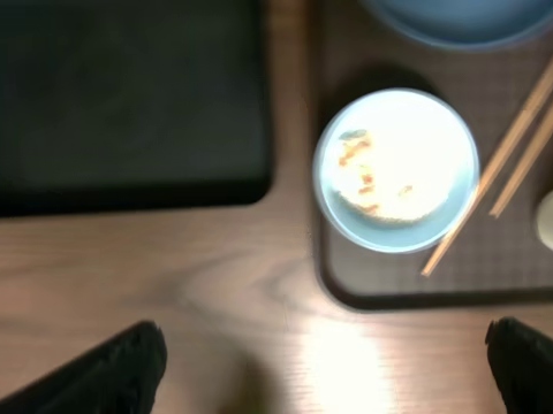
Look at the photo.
Q1. Could a parallel gripper set to 0.2m close around the small light-blue bowl at x=396, y=170?
A1. yes

Q2. Work out how far the small light-blue bowl at x=396, y=170 is from the camera's viewpoint.
A2. 0.310m

Q3. I'm wondering how far the black tray at x=101, y=104 is from the small light-blue bowl at x=396, y=170.
A3. 0.249m

Q4. The black tray at x=101, y=104 — depth?
A4. 0.305m

